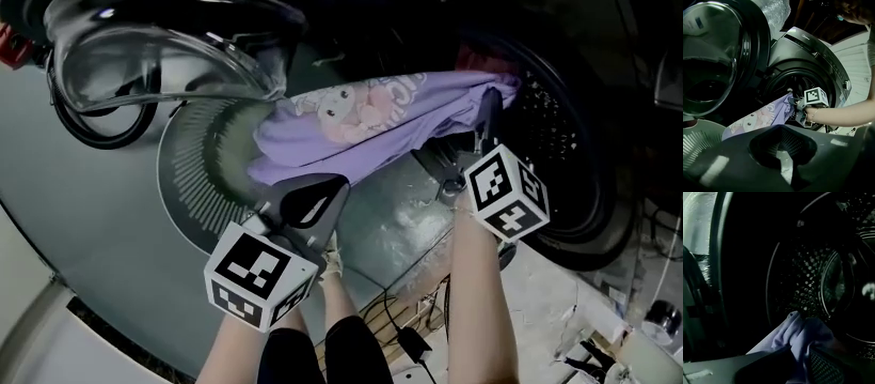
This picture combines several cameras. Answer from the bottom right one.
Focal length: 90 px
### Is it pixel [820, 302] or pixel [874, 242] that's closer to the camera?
pixel [874, 242]

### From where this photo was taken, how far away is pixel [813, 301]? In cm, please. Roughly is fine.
45

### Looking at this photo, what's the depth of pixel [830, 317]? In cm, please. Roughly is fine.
43

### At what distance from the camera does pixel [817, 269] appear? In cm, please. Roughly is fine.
44

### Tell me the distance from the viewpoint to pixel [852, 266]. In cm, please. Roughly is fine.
32

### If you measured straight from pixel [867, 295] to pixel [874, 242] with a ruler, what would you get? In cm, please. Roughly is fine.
22

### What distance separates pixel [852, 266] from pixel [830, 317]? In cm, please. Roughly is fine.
28

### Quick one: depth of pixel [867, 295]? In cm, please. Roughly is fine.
29

